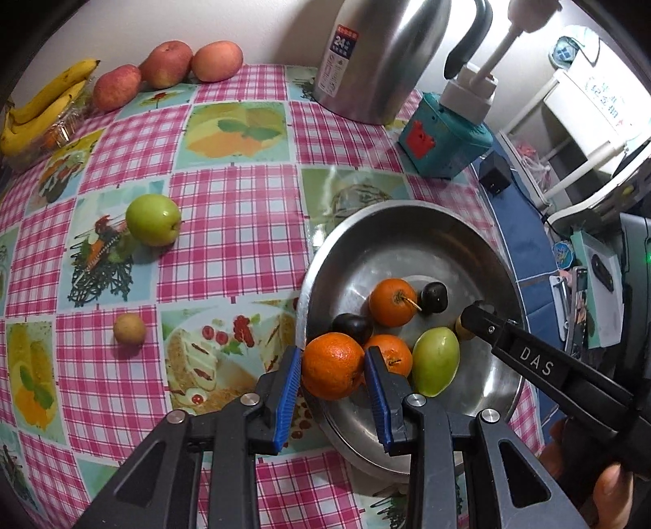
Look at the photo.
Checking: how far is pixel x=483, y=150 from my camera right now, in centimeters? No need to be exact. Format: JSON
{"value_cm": 21}
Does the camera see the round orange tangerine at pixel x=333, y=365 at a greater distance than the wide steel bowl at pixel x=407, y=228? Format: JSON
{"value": false}
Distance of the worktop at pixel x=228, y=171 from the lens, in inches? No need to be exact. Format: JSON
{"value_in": 8}
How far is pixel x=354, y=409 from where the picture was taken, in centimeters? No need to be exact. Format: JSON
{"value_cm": 17}
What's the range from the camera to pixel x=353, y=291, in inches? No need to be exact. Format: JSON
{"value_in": 8}
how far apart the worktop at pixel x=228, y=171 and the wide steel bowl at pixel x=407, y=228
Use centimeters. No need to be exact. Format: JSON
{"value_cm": 17}
